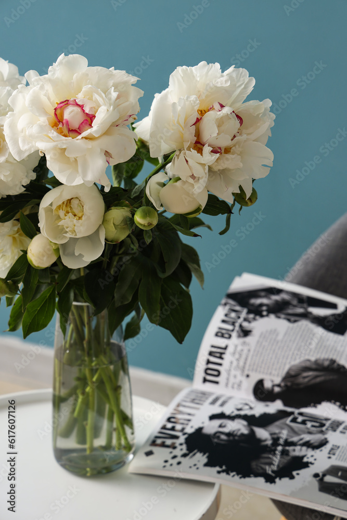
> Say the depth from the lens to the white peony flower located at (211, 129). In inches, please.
29 inches
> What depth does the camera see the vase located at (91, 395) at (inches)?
39 inches
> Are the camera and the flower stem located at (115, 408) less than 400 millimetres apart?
No
